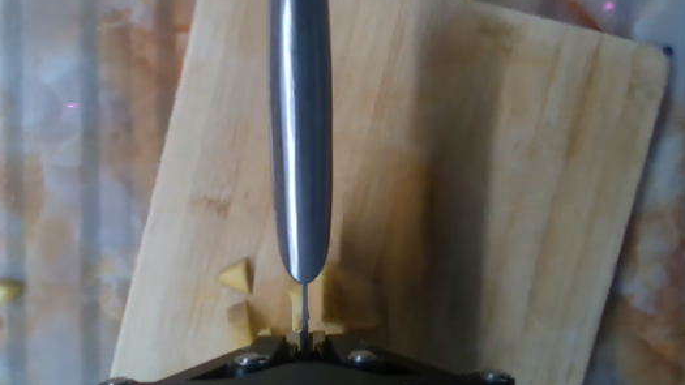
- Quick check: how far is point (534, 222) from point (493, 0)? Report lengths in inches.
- 4.7 in
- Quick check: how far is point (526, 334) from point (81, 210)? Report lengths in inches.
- 9.6 in
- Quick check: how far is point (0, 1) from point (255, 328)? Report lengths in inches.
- 8.6 in
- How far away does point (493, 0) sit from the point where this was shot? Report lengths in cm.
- 31.4 cm
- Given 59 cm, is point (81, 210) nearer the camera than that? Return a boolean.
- true
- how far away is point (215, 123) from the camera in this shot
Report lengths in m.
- 0.295 m
